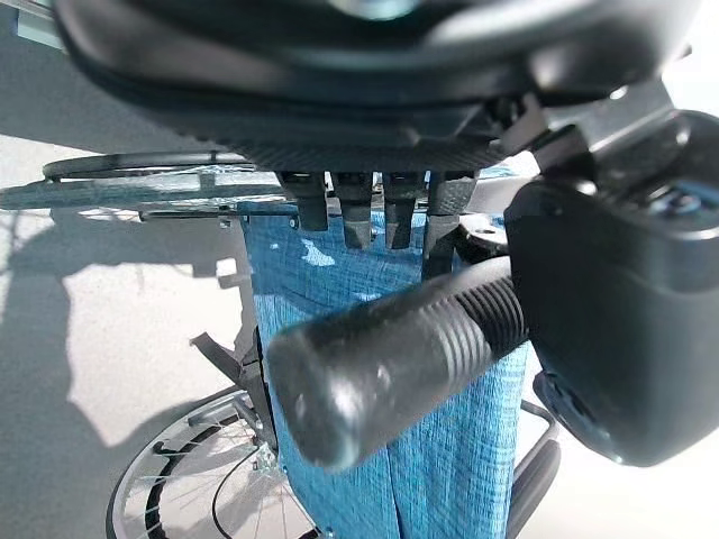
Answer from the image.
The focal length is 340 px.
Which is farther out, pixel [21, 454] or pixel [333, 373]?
pixel [21, 454]

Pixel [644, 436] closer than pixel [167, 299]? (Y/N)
Y

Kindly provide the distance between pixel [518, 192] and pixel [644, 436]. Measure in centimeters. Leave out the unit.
5.4

